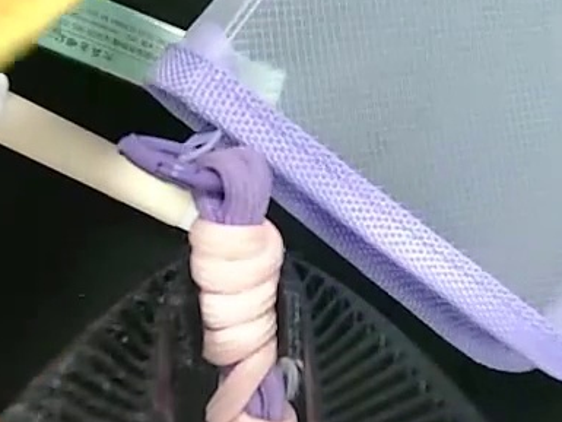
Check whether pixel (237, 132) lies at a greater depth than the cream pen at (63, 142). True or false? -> false
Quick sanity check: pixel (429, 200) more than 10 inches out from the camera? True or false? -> false
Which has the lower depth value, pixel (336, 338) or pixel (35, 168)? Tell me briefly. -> The nearer one is pixel (336, 338).
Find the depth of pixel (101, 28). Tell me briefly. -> 6.3 inches or so.
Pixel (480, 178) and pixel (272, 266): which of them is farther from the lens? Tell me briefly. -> Pixel (480, 178) is further away.
